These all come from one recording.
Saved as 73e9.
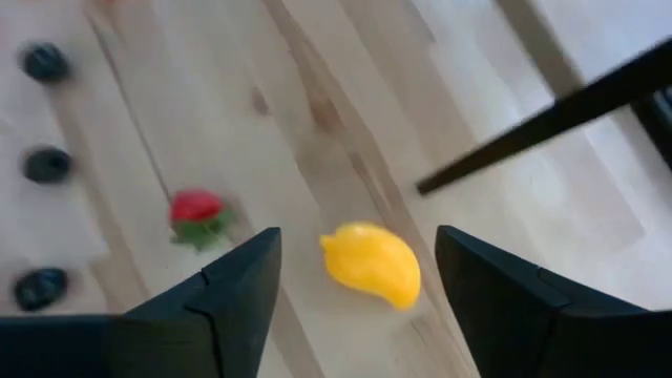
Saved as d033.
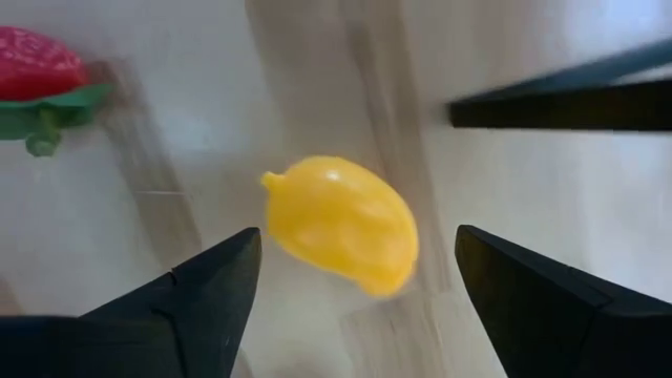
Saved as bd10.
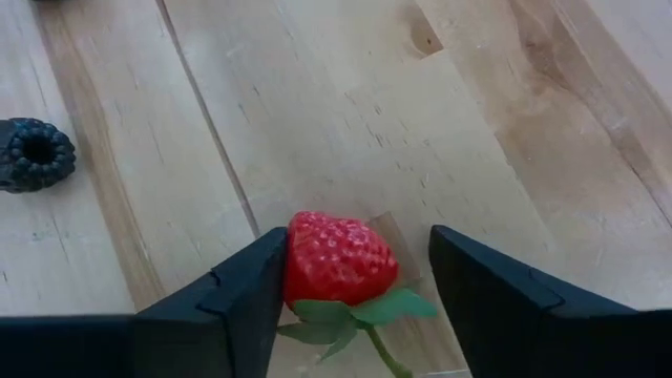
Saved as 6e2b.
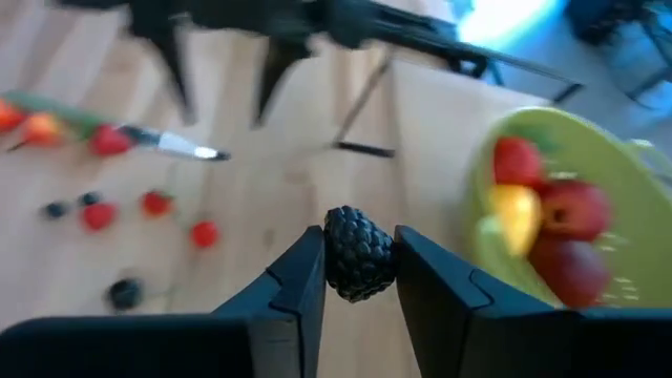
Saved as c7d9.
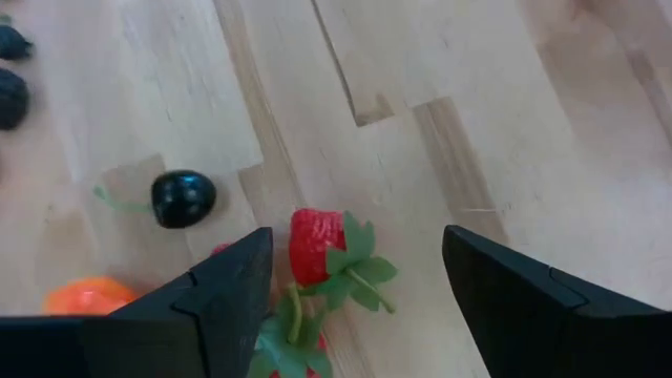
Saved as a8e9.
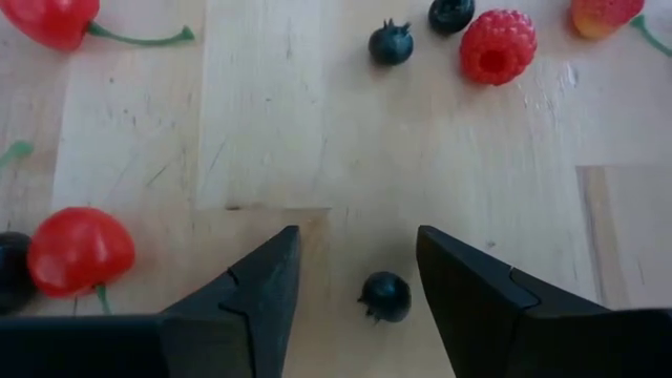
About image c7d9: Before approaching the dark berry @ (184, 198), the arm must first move 6.9 cm to the left and 0.5 cm up.
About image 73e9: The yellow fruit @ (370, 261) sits 19.8 cm from the camera.
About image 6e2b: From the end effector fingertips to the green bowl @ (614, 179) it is 22.6 cm.
